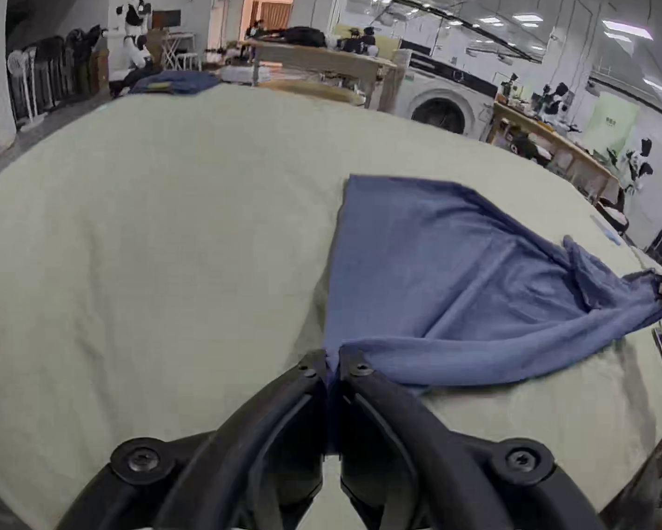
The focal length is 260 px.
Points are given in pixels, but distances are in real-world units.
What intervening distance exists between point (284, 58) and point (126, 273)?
1536mm

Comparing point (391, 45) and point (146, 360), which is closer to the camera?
point (146, 360)

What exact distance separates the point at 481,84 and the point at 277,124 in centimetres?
133.4

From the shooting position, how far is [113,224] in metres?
0.231

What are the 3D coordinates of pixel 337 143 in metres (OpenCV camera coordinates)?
(0.015, -0.247, 0.500)

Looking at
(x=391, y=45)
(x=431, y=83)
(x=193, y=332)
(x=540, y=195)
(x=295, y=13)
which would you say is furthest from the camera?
(x=391, y=45)

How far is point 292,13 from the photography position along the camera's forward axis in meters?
3.888

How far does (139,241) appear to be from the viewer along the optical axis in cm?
22.7

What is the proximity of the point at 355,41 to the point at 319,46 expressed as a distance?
50.31 inches

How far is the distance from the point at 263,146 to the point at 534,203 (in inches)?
26.31

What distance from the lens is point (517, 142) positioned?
3346mm

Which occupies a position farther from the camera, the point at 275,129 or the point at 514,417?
the point at 275,129

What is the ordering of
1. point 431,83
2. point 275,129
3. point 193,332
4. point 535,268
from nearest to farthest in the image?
point 193,332 → point 535,268 → point 275,129 → point 431,83

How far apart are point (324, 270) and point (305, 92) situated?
1588 millimetres

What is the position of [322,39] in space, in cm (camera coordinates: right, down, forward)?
(-4.6, -129.9, 116.1)

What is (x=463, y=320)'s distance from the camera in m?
0.231

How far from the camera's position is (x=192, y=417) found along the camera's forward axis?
14.3 cm

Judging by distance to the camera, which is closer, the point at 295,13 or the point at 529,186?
the point at 529,186

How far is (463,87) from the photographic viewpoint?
112.8cm

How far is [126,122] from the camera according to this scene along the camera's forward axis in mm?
415

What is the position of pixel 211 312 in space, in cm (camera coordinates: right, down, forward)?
(-9.6, 4.0, 20.0)

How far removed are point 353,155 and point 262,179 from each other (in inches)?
8.05

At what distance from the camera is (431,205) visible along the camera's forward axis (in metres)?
0.353
